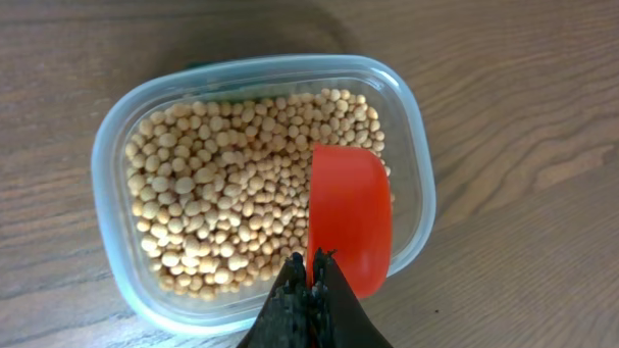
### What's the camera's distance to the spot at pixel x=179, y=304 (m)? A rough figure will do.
Approx. 0.14 meters

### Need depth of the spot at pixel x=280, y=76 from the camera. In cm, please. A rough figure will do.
Approx. 16 centimeters

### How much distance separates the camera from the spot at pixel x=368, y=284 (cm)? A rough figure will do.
Approx. 12 centimeters

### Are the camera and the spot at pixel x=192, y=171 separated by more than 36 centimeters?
No

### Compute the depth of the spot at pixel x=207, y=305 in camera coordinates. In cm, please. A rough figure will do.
Approx. 15 centimeters

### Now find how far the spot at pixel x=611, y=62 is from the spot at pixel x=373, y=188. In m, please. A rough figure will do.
Approx. 0.40 meters

